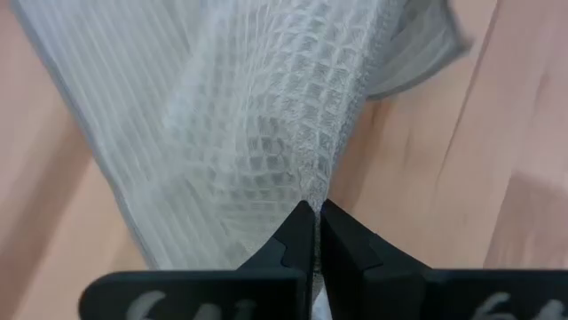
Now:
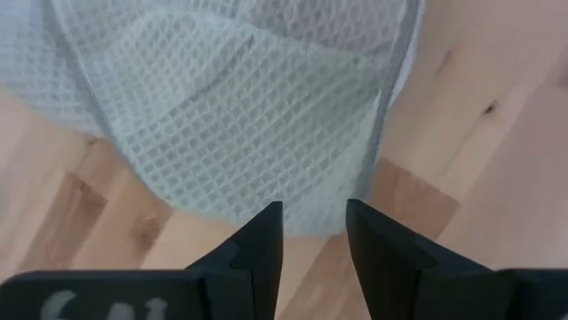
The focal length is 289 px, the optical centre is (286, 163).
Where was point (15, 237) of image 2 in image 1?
hidden
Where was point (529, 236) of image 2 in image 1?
out of view
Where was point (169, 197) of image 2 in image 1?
hidden
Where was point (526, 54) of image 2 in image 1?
out of view
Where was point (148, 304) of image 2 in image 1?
on the gripper
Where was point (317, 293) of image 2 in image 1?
hidden
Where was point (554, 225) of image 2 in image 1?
out of view
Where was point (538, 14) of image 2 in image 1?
out of view
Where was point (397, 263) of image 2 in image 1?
on the gripper
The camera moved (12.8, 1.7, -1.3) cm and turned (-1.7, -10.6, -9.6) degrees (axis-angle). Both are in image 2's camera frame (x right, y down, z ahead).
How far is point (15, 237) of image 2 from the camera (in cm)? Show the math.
In image 1: hidden, so can't triangulate
Depth by eye ≈ 20.6 cm
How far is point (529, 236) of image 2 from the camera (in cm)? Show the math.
In image 1: out of view, so can't triangulate
Depth by eye ≈ 14.2 cm
